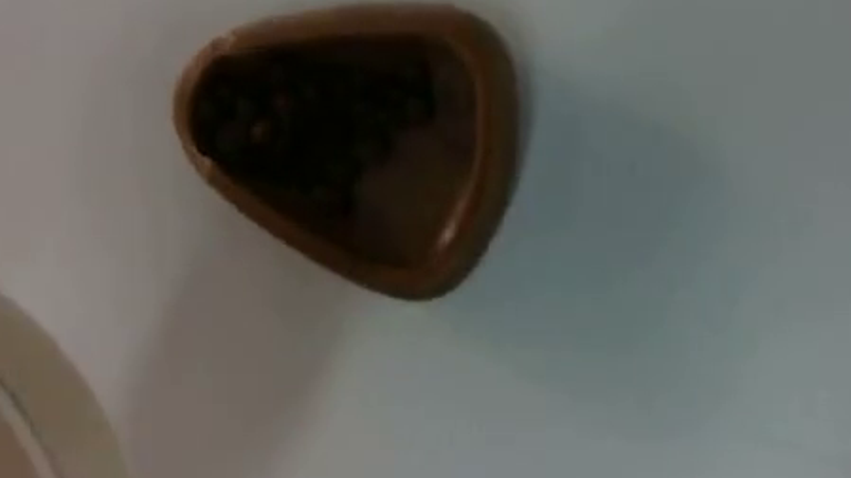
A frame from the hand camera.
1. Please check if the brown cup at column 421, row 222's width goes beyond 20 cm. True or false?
false
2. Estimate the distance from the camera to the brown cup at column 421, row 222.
roughly 31.0 cm
